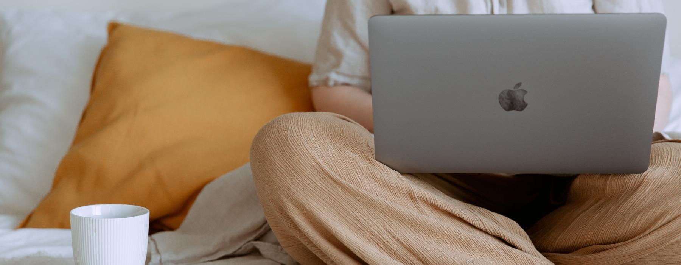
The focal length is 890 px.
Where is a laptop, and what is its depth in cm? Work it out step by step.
Pixel: (515, 91)
Edges: (372, 93), (656, 89)
Span in the image = √((656 - 372)² + (93 - 89)²) = 284 px
Physical span ≈ 28.3 cm
Depth = focal length × physical span / span in the image = 890 × 28.3 / 284 = 88.7 cm
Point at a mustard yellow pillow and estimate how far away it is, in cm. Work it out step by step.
Pixel: (167, 122)
Edges: (22, 223), (302, 63)
Span in the image = √((302 - 22)² + (223 - 63)²) = 322 px
Physical span ≈ 45.7 cm
Depth = focal length × physical span / span in the image = 890 × 45.7 / 322 = 126.3 cm
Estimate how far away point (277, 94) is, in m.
1.34
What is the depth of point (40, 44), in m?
1.46
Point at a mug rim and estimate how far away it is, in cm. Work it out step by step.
Pixel: (137, 215)
Edges: (69, 212), (148, 210)
Span in the image = √((148 - 69)² + (212 - 210)²) = 79 px
Physical span ≈ 8.4 cm
Depth = focal length × physical span / span in the image = 890 × 8.4 / 79 = 94.6 cm
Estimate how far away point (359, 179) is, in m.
0.94
